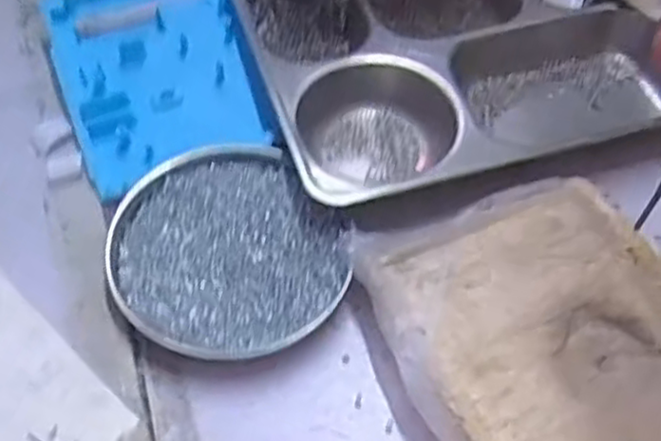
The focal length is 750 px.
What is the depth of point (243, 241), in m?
0.417
